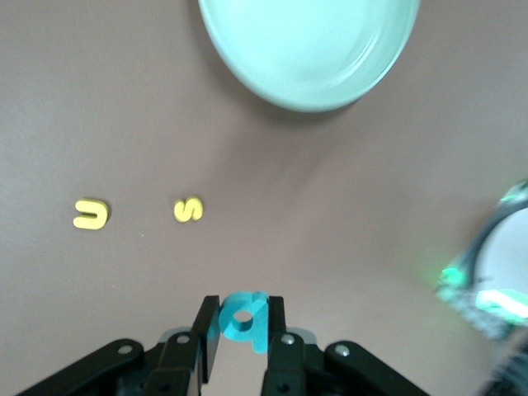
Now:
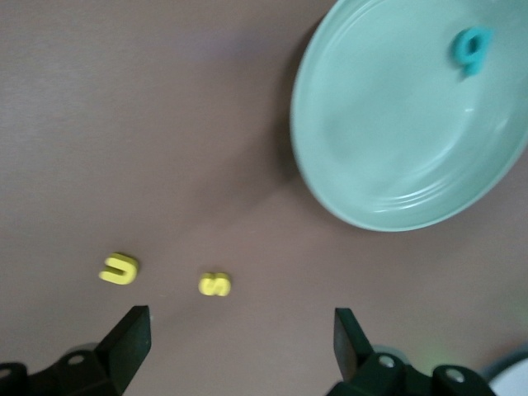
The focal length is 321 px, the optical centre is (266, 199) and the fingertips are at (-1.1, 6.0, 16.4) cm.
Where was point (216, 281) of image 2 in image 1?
[188, 206]
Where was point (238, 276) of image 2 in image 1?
[209, 197]
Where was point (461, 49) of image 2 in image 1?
out of view
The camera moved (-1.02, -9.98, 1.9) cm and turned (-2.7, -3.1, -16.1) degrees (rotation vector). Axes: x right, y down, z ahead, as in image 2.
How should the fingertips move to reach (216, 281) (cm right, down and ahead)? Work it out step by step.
Match in image 1: (188, 206)
Lens distortion: small
Corrected for the turn = (188, 206) rotated by (2.7, 3.1, 16.1) degrees = (209, 172)
Shift in y = 172 - 281 = -109 px
Pixels from centre = 172 - 199 = -27 px
Depth = (focal length * move down - pixels from centre * move ahead) / shift = (321 * (-9.98) - (-27) * 1.9) / (-109) = (-3203.58 - (-51.3)) / (-109) = -3152.28 / (-109) = 28.9 cm
Right of the camera = (x - centre x) * depth / focal length = (216 - 266) * 28.9 / 321 = -4.5 cm
Down from the camera = (y - centre y) * depth / focal length = (281 - 199) * 28.9 / 321 = 7.4 cm
Offset = (right, down, depth) - fingertips = (-4.5, 7.4, 28.9) - (-1.1, 6.0, 16.4) = (-3.4, 1.4, 12.5) cm
Between the fingers? no
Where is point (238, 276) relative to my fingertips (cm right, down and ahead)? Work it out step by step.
Match in image 1: (209, 197)
Lens distortion: small
Corrected for the turn = (209, 197) rotated by (2.7, 3.1, 16.1) degrees = (231, 169)
Shift in y = 169 - 276 = -107 px
Pixels from centre = 169 - 199 = -30 px
Depth = (focal length * move down - pixels from centre * move ahead) / shift = (321 * (-9.98) - (-30) * 1.9) / (-107) = (-3203.58 - (-57)) / (-107) = -3146.58 / (-107) = 29.4 cm
Right of the camera = (x - centre x) * depth / focal length = (238 - 266) * 29.4 / 321 = -2.6 cm
Down from the camera = (y - centre y) * depth / focal length = (276 - 199) * 29.4 / 321 = 7.1 cm
Offset = (right, down, depth) - fingertips = (-2.6, 7.1, 29.4) - (-1.1, 6.0, 16.4) = (-1.5, 1.1, 13.0) cm
Between the fingers? no
